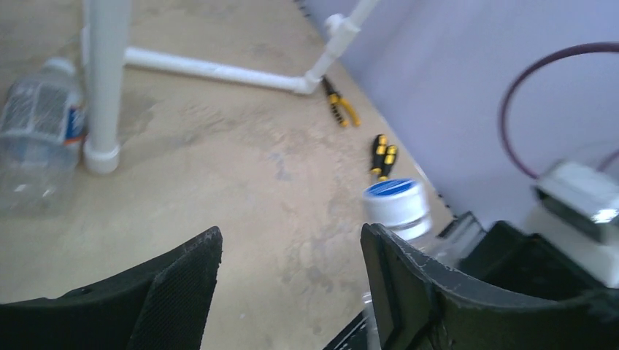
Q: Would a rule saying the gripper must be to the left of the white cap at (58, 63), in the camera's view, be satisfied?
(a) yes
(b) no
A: (b) no
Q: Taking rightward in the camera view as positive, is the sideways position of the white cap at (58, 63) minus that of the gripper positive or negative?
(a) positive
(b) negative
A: (b) negative
